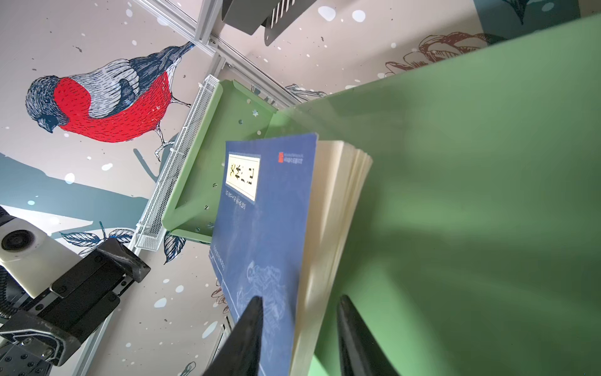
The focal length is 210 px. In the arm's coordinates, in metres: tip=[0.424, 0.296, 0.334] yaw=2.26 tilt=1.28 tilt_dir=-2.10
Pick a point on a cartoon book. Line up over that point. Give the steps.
Cartoon book: pixel (293, 180)
Spot straight below the gripper: (359, 314)
Offset right in the picture ≈ 0.002 m
Offset up in the picture ≈ 0.063 m
Picture right, in the arm's axes = (cos(yaw), sin(yaw)) = (cos(2.26), sin(2.26)) = (-0.636, 0.772)
Picture up, in the arm's axes = (-sin(yaw), cos(yaw)) = (-0.772, -0.636)
Move = offset right × picture right + offset up × picture up = 0.002 × (-0.636, 0.772) + 0.063 × (-0.772, -0.636) = (-0.050, -0.039) m
Target = tip + move = (0.424, 0.296) + (-0.050, -0.039) = (0.374, 0.257) m
Distance to move = √((-0.050)² + (-0.039)²) = 0.063 m
Lined up before the move (within 0.02 m)? 0.063 ≥ 0.02, so no
